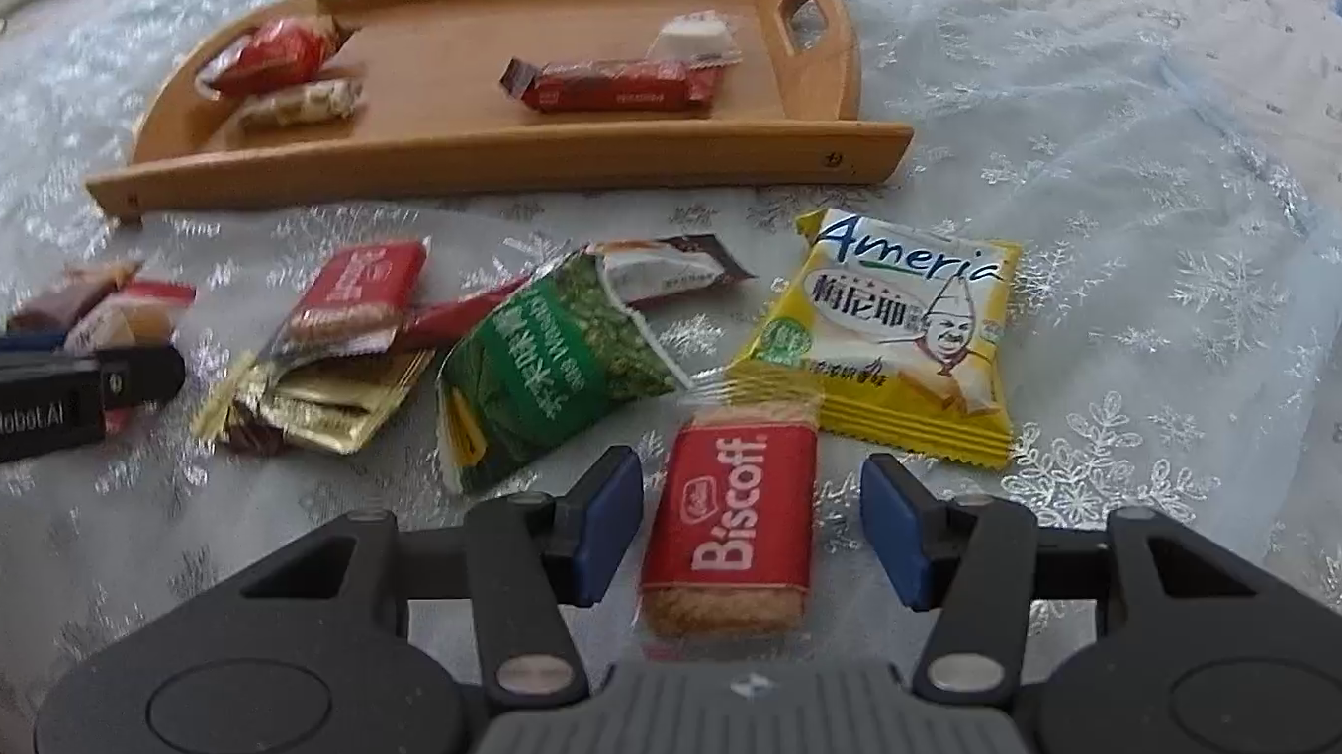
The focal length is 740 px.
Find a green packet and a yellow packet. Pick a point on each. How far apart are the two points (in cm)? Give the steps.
Green packet: at (562, 354), depth ≈ 17.6 cm
Yellow packet: at (891, 318), depth ≈ 20.6 cm
Gap in the image plane ≈ 8.6 cm
Depth gap = 20.6 − 17.6 = 3.0 cm
Total distance = √(gap in the image plane² + depth gap²) = √(8.6² + 3.0²) = 9.1 cm
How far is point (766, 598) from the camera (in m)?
0.120
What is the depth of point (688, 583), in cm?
12.3
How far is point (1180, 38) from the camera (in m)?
0.466
